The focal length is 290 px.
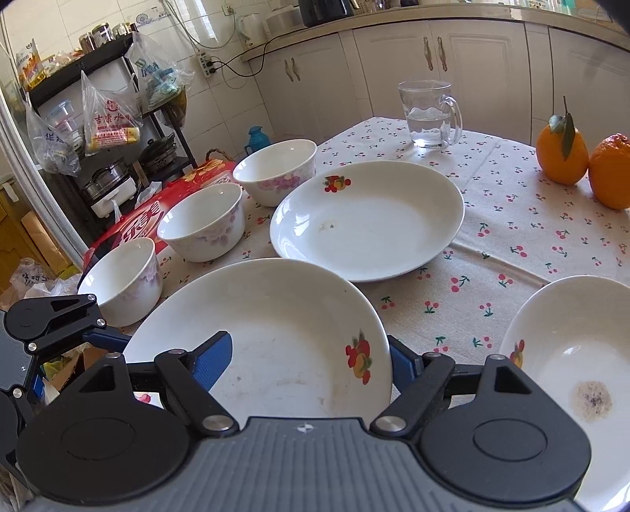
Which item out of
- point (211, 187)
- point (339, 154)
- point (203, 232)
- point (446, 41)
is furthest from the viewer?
point (446, 41)

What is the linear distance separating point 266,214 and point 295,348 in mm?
233

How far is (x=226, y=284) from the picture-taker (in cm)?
18.4

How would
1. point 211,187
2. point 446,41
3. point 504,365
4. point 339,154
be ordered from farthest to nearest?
point 446,41
point 339,154
point 211,187
point 504,365

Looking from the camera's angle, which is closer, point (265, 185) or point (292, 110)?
point (265, 185)

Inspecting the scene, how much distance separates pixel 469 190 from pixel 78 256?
1.028m

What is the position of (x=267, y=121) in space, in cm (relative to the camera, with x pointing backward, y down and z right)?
(-179.3, -100.7, -25.7)

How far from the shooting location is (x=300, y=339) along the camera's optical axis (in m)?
0.162

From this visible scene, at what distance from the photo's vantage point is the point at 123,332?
26.8 cm

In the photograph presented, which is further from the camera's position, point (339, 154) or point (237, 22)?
point (237, 22)

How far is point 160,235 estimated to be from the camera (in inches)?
11.56

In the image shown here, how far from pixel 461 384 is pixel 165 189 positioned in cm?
72.8

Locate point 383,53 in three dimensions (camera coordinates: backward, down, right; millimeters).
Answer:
(-951, -911, 327)

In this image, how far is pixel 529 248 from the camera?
0.208 meters

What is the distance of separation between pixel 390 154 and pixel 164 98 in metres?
1.076

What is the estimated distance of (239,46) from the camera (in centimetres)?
140.6

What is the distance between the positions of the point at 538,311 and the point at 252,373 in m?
0.180

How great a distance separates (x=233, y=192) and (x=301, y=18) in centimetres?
156.8

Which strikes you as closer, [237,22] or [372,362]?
[372,362]

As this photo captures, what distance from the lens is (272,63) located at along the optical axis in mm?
1397

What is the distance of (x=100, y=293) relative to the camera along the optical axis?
10.99 inches

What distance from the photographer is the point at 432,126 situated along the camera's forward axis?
349 mm

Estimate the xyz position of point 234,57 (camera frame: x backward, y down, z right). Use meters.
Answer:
(-1.423, -1.316, -0.434)
